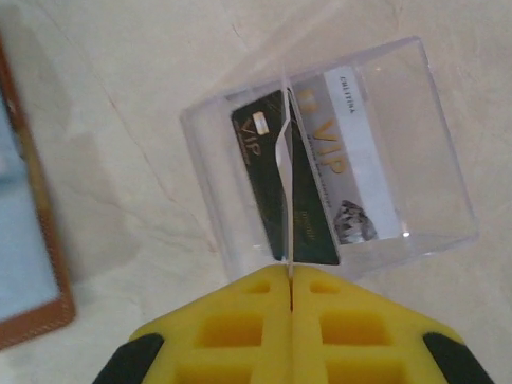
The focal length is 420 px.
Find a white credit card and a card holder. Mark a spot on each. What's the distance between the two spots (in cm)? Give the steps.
White credit card: at (354, 185), depth ≈ 20.4 cm
Card holder: at (11, 291), depth ≈ 19.7 cm
Offset in the image plane ≈ 17.2 cm
Depth offset = 20.4 − 19.7 = 0.7 cm
Distance = √(offset in the image plane² + depth offset²) = √(17.2² + 0.7²) = 17.2 cm
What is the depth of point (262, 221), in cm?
23.4
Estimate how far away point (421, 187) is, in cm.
26.3
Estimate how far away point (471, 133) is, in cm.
27.5
